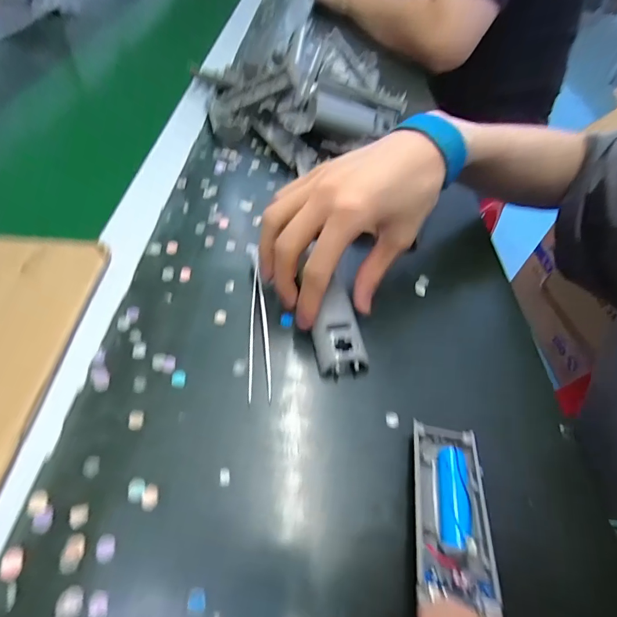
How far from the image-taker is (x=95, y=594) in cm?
17.0

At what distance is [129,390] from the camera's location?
9.15 inches

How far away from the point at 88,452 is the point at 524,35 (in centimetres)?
85.3

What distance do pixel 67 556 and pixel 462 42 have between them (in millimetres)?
907

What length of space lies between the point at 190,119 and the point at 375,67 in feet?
0.92

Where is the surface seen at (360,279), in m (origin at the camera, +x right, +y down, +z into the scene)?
(0.037, -0.021, 0.275)

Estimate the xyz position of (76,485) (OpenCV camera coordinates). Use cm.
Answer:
(-11.8, 9.0, 19.6)

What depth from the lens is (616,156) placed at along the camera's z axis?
305 millimetres

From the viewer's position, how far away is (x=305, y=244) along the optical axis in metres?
0.25

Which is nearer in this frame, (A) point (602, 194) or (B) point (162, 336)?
(B) point (162, 336)

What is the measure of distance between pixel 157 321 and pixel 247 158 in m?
0.22

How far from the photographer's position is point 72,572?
173mm

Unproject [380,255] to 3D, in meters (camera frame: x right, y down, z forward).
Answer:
(0.049, -0.036, 0.262)

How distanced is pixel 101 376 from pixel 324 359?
5.39 inches

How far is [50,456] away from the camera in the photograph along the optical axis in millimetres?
203

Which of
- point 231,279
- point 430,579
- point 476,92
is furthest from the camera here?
point 476,92

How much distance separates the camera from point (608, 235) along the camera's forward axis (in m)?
0.30

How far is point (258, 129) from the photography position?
424 millimetres

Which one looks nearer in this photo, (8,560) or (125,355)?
(8,560)

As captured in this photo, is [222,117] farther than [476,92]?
No

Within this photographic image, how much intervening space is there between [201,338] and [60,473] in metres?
0.11

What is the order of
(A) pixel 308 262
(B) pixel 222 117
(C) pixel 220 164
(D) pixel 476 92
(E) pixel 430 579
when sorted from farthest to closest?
(D) pixel 476 92 → (B) pixel 222 117 → (C) pixel 220 164 → (A) pixel 308 262 → (E) pixel 430 579

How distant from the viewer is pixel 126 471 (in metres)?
0.20
